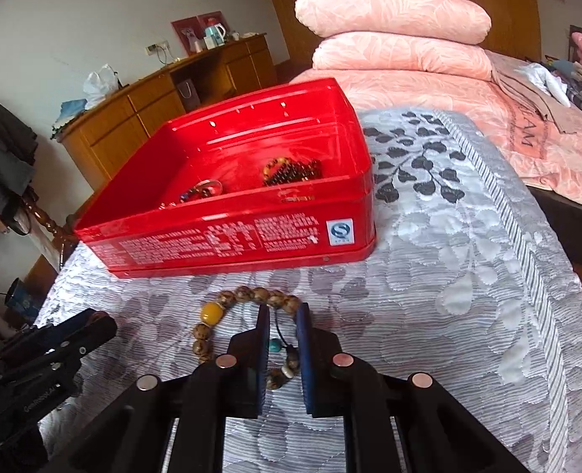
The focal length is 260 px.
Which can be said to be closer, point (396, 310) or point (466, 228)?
point (396, 310)

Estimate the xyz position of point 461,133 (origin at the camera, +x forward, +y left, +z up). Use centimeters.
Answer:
(24.9, -20.9, 12.7)

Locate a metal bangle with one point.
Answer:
(205, 189)

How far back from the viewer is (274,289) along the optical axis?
169mm

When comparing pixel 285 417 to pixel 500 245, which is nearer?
pixel 285 417

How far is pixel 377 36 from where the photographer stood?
23.96 inches

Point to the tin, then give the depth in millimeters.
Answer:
[237, 240], 159 millimeters

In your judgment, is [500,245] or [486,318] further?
[500,245]

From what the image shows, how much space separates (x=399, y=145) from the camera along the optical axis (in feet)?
0.831

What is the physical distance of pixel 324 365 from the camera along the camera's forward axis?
0.073m

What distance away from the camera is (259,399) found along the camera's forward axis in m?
0.063

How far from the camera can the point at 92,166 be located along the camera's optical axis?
1208 millimetres

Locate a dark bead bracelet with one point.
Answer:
(293, 171)

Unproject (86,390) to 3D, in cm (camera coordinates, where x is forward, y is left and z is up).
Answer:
(13.1, 16.4, -12.3)

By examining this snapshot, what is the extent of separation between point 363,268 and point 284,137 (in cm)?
22.6

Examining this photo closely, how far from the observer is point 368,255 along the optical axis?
0.547 ft

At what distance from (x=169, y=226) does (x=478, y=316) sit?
19.8cm

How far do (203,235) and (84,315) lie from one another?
127mm

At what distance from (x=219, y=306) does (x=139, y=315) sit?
80 mm

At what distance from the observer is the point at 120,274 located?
206mm
